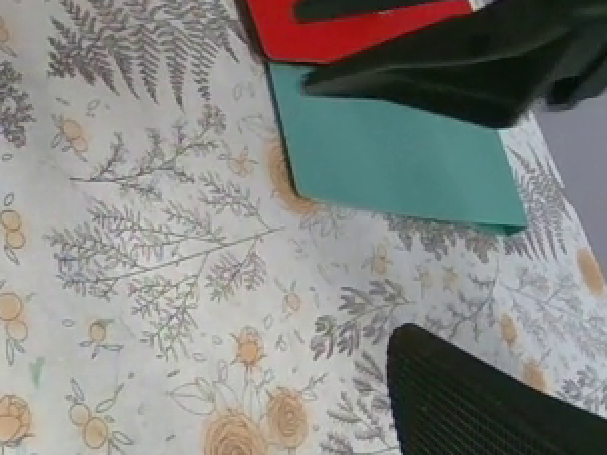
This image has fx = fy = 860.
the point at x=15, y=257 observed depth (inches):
13.0
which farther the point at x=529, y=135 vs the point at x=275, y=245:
point at x=529, y=135
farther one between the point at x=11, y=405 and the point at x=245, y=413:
point at x=245, y=413
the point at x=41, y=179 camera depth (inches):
14.0
